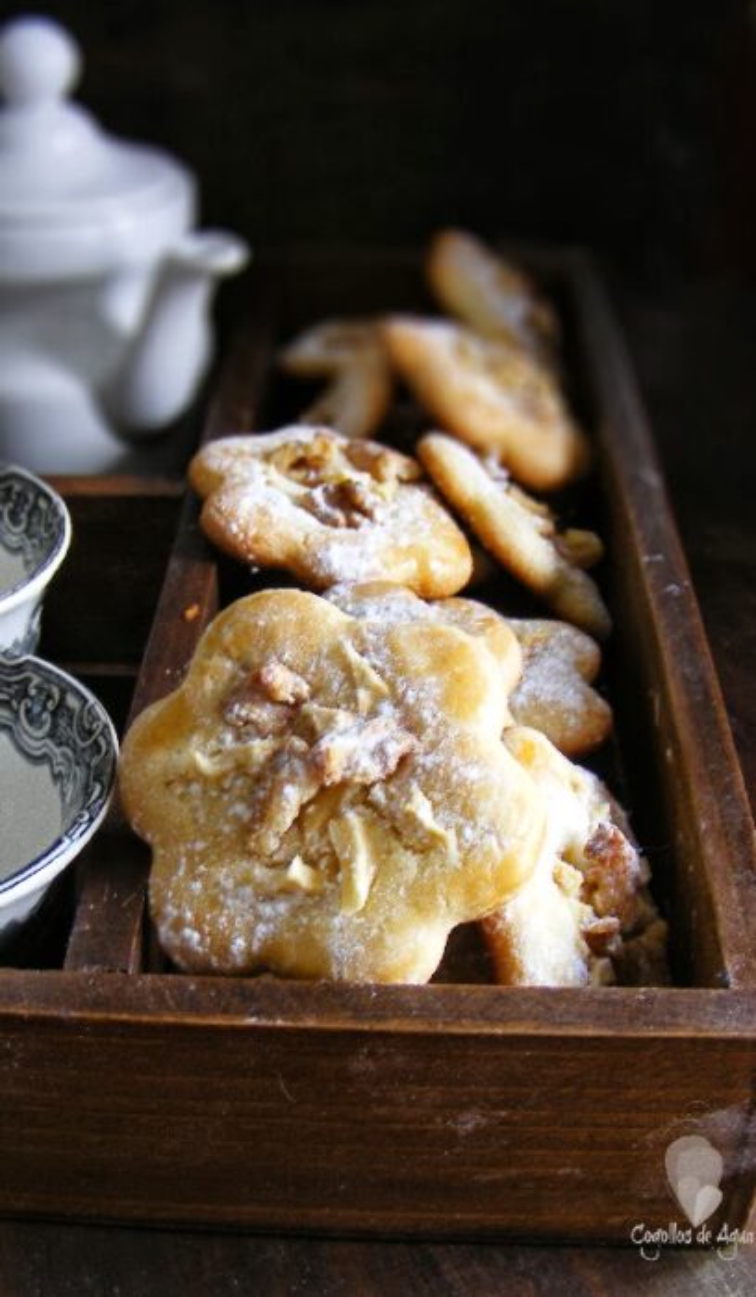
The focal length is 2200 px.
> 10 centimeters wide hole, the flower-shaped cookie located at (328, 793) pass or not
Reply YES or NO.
YES
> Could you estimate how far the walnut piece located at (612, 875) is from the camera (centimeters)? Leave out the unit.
42.6
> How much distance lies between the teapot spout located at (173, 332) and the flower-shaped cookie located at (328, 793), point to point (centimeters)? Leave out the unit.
21.2
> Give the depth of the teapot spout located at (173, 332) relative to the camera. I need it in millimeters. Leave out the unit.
578
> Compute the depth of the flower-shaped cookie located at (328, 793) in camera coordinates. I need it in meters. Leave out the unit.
0.403
